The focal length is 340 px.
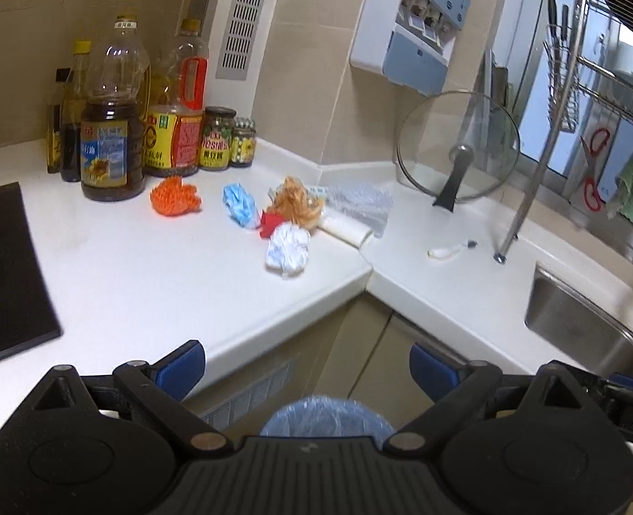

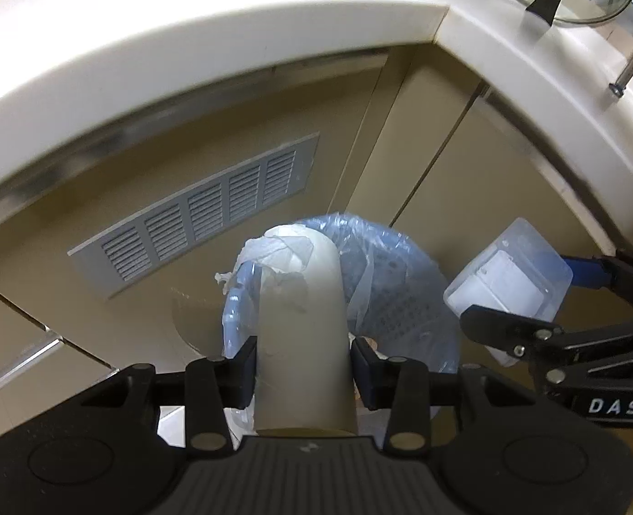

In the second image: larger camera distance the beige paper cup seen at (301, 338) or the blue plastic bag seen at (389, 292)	blue plastic bag
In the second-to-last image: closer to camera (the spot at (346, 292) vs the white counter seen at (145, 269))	white counter seen at (145, 269)
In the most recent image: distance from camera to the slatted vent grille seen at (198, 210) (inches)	10
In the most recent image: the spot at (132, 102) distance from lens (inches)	5
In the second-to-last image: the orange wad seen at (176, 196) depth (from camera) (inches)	17
